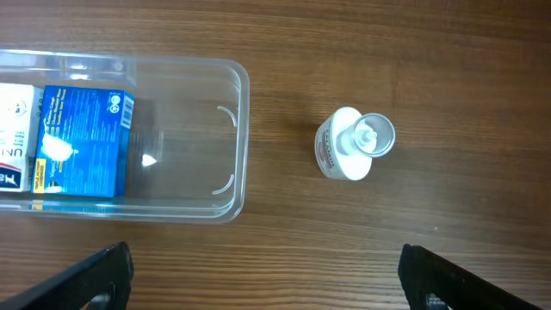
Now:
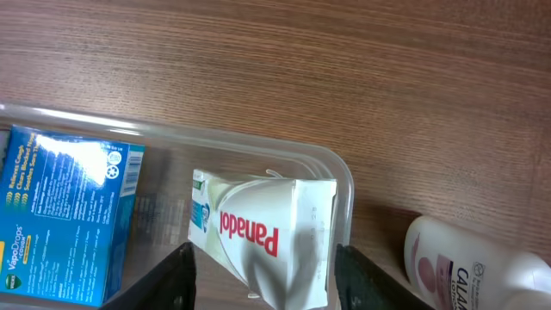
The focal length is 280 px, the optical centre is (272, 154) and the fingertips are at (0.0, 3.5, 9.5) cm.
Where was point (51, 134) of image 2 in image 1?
[72, 89]
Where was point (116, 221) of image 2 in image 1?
[119, 141]
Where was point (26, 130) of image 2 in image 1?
[55, 87]
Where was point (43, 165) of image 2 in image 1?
[68, 107]
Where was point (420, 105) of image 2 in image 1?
[316, 55]
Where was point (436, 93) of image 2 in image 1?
[326, 46]
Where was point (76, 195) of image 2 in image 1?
[91, 124]
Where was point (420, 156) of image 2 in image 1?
[319, 87]
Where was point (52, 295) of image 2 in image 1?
[80, 192]
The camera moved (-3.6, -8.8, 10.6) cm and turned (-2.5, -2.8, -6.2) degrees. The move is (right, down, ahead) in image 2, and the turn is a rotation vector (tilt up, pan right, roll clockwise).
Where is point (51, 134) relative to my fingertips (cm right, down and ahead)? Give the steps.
In image 1: (72, 89)
Lens distortion: small
Without the rotation = (72, 89) rotated by (2.5, 2.8, 6.2) degrees = (98, 58)
Disparity in y = 58 - 134 = -76 px
Pixels from centre = 58 - 154 = -96 px
Depth = (focal length × move down - pixels from centre × move ahead) / disparity = (280 × (-8.8) - (-96) × 10.6) / (-76) = (-2464 - (-1017.6)) / (-76) = -1446.4 / (-76) = 19.0 cm
Right of the camera ≈ -15.2 cm
Down from the camera ≈ -1.3 cm
From the fingertips = (right, down, depth) - fingertips = (-15.2, -1.3, 19.0) - (0.0, 3.5, 9.5) = (-15.2, -4.8, 9.5) cm
Between the fingers? no
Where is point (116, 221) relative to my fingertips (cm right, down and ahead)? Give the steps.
In image 1: (119, 141)
Lens distortion: small
Without the rotation = (119, 141) rotated by (2.5, 2.8, 6.2) degrees = (139, 114)
Disparity in y = 114 - 221 = -107 px
Pixels from centre = 114 - 154 = -40 px
Depth = (focal length × move down - pixels from centre × move ahead) / disparity = (280 × (-8.8) - (-40) × 10.6) / (-107) = (-2464 - (-424)) / (-107) = -2040 / (-107) = 19.1 cm
Right of the camera = (x - centre x) × depth / focal length = (116 - 272) × 19.1 / 280 = -10.6 cm
Down from the camera = (y - centre y) × depth / focal length = (221 - 154) × 19.1 / 280 = 4.6 cm
From the fingertips = (right, down, depth) - fingertips = (-10.6, 4.6, 19.1) - (0.0, 3.5, 9.5) = (-10.6, 1.1, 9.6) cm
Between the fingers? no
